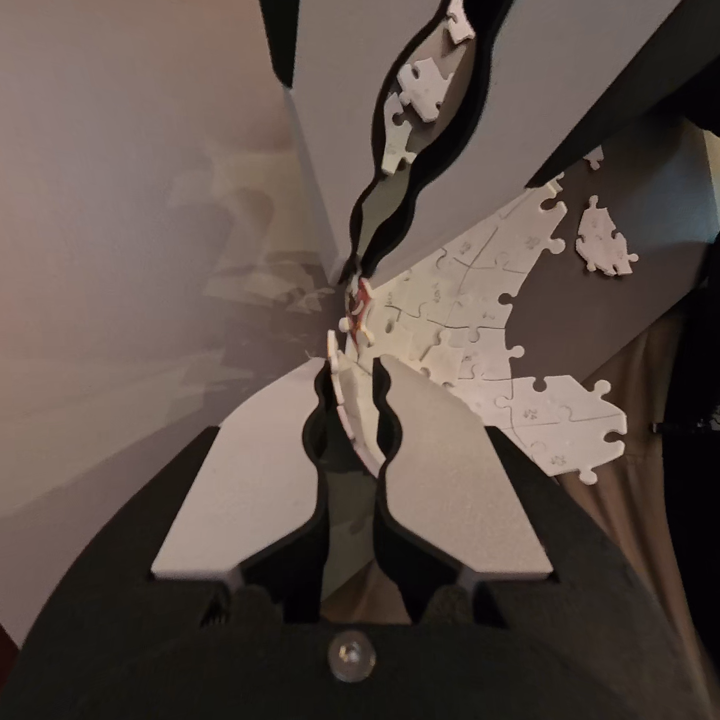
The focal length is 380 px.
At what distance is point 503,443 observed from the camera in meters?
0.088

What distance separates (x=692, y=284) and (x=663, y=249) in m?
0.045

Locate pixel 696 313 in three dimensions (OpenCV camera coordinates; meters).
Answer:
(0.250, -0.033, 0.291)

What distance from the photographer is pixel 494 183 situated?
96 mm

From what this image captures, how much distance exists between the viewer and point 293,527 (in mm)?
67

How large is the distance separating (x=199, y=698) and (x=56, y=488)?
0.101m

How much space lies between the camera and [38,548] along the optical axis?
10.7cm

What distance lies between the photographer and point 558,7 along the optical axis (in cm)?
7.1

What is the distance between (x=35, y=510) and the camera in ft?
0.355

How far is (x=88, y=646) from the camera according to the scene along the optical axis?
0.049 m

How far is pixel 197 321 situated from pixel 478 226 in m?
0.115

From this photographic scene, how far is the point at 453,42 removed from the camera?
0.211 m

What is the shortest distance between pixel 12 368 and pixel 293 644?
119mm

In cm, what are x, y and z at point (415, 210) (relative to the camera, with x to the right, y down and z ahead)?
(1.4, -3.8, 10.3)

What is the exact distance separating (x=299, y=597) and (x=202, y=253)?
0.132 m

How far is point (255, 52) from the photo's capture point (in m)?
0.160

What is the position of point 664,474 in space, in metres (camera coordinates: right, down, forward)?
(0.216, 0.083, 0.268)

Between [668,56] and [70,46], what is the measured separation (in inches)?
6.54
